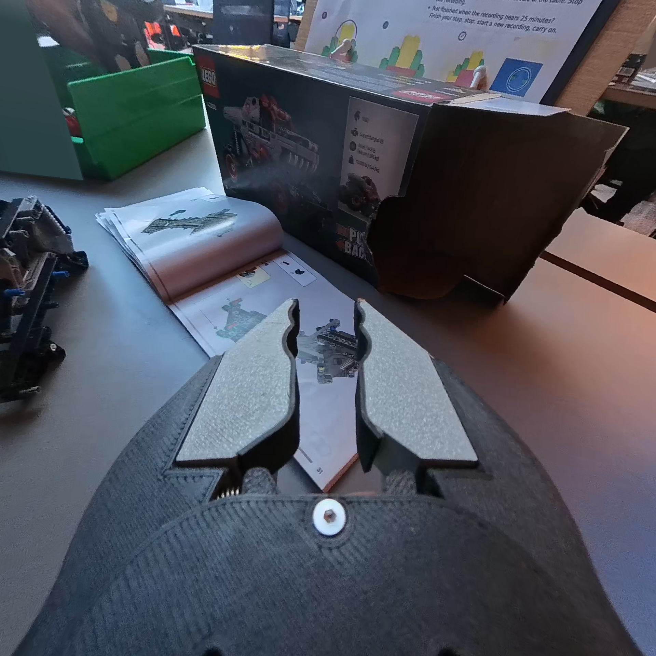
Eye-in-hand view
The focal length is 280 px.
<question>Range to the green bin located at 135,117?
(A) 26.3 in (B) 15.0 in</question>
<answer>B</answer>
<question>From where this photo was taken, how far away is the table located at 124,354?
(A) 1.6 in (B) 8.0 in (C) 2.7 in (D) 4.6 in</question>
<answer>B</answer>
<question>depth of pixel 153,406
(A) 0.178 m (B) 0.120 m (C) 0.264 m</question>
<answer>A</answer>
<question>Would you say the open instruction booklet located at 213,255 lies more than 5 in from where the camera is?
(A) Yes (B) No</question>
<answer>A</answer>
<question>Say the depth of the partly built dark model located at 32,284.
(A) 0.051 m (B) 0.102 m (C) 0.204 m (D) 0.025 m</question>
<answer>C</answer>
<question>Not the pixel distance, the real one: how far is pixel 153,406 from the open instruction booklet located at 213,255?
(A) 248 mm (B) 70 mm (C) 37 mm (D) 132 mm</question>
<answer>D</answer>
